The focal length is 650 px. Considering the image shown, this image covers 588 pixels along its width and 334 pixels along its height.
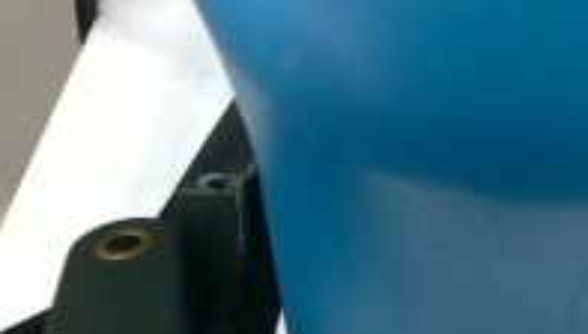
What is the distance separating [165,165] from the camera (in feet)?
0.890

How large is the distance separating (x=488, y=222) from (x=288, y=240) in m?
0.024

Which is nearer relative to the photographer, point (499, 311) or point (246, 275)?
point (499, 311)

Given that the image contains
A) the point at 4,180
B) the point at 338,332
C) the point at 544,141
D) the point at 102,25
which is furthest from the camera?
the point at 4,180

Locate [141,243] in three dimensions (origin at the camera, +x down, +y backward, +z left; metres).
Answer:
(0.008, -0.078, 0.017)

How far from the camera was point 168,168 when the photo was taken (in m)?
0.271

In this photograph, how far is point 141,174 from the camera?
27.0cm

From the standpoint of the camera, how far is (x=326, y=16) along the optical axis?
1.64 inches

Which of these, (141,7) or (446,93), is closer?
(446,93)

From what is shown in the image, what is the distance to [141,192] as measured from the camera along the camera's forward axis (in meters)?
0.265

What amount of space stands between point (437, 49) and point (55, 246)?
0.779 ft

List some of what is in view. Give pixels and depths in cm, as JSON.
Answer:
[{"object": "blue bottle", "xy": [565, 34], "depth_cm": 3.7}]

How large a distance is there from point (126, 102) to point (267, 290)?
22.4 cm

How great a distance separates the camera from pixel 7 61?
126.0cm

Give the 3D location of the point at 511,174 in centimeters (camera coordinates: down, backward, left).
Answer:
(0.1, -4.2, -1.4)

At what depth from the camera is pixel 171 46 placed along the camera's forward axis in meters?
0.313

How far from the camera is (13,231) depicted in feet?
0.856
